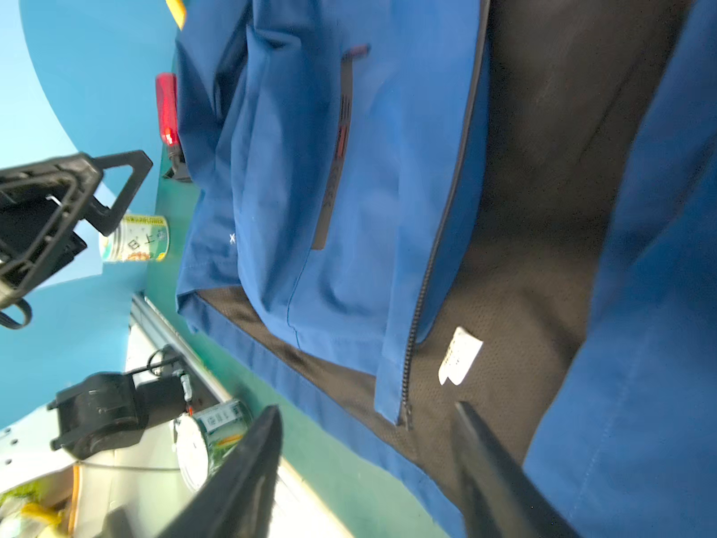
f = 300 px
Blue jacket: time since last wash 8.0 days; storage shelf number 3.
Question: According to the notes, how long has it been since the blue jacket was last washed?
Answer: 8.0 days

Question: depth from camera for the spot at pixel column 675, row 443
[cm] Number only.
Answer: 13.4

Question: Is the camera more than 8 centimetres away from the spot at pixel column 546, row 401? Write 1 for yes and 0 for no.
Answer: 1

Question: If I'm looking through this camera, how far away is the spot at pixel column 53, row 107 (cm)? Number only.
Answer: 51.1

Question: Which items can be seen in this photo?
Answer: Blue jacket, cans, black gripper parts, a red object, a cable

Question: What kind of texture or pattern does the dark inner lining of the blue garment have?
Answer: A fine mesh-like texture

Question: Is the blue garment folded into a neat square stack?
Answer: No, it is spread open and rumpled.

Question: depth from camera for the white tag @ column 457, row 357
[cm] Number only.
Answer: 20.5

